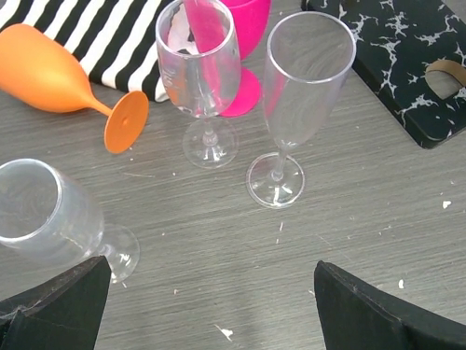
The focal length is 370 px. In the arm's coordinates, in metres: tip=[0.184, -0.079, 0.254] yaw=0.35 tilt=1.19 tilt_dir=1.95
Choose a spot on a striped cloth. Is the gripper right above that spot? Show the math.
Striped cloth: pixel (109, 35)
Where the gripper would land: (227, 313)
Error right in the image ~ -0.155 m
Error up in the image ~ 0.355 m
Image right, in the arm's axes = (cos(yaw), sin(yaw)) = (cos(0.35), sin(0.35)) = (0.939, 0.343)
Image up, in the arm's axes = (-sin(yaw), cos(yaw)) = (-0.343, 0.939)
Move = error right * image right + error up * image up = -0.155 * (0.939, 0.343) + 0.355 * (-0.343, 0.939) = (-0.267, 0.280) m
Target = tip + move = (0.184, -0.079) + (-0.267, 0.280) = (-0.083, 0.201) m
Distance to move = sqrt((-0.267)**2 + 0.280**2) = 0.387 m
Lined up (within 0.02 m)? 0.387 >= 0.02, so no
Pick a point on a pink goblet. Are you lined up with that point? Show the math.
Pink goblet: pixel (252, 35)
Where the gripper would land: (227, 313)
Error right in the image ~ 0.026 m
Error up in the image ~ 0.234 m
Image right, in the arm's axes = (cos(yaw), sin(yaw)) = (cos(0.35), sin(0.35)) = (0.939, 0.343)
Image up, in the arm's axes = (-sin(yaw), cos(yaw)) = (-0.343, 0.939)
Move = error right * image right + error up * image up = 0.026 * (0.939, 0.343) + 0.234 * (-0.343, 0.939) = (-0.056, 0.229) m
Target = tip + move = (0.184, -0.079) + (-0.056, 0.229) = (0.128, 0.150) m
Distance to move = sqrt((-0.056)**2 + 0.229**2) = 0.236 m
Lined up (within 0.02 m)? 0.236 >= 0.02, so no
